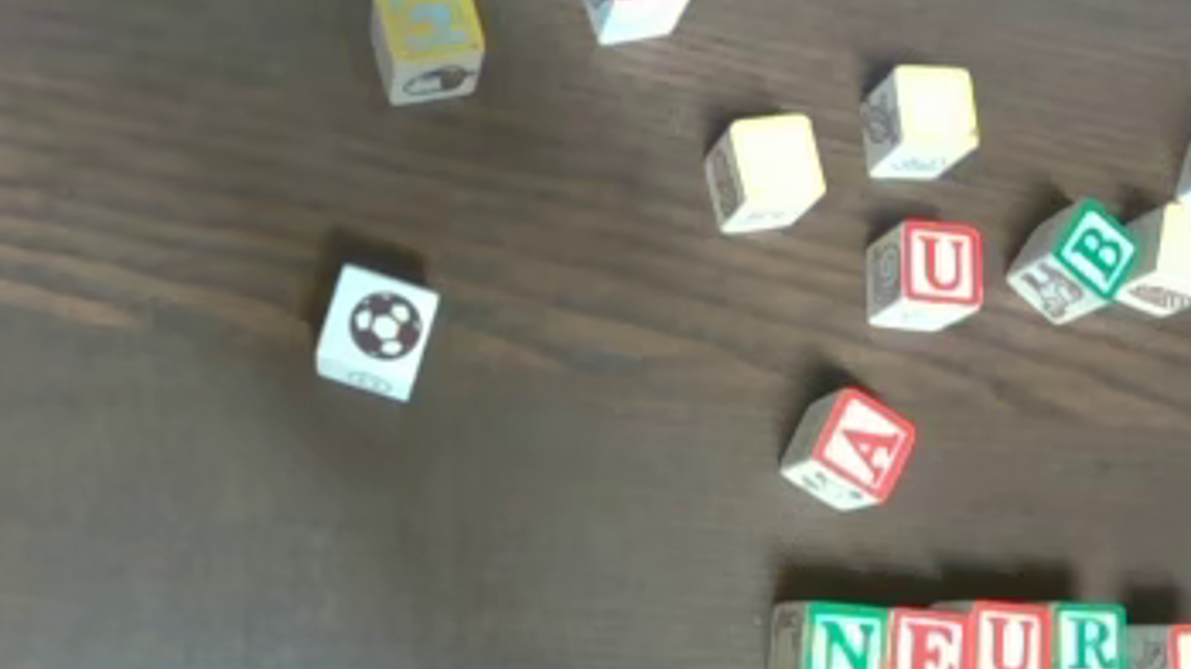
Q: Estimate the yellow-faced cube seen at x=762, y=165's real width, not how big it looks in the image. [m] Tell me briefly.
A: About 0.038 m.
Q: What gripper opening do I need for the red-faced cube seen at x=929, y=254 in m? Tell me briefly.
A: It's about 0.039 m across.
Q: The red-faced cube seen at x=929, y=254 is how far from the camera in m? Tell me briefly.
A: That's 0.387 m.
